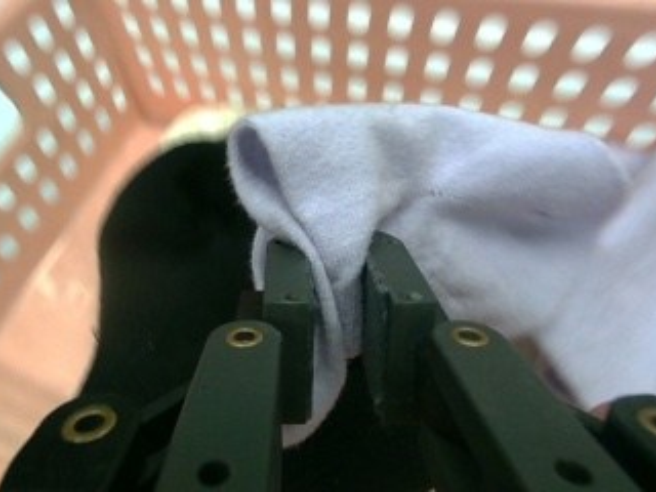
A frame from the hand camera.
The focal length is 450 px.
Point to the basket, then give the depth in mm.
=> (478, 52), 156 millimetres
Say whether the spot at pixel (351, 91) is located less than 400 millimetres from the camera that shot this. Return a boolean.
=> True
What's the camera's distance to the spot at pixel (78, 189)?
=> Approx. 200 millimetres
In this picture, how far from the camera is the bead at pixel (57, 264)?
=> I don't see the bead anywhere in the frame.
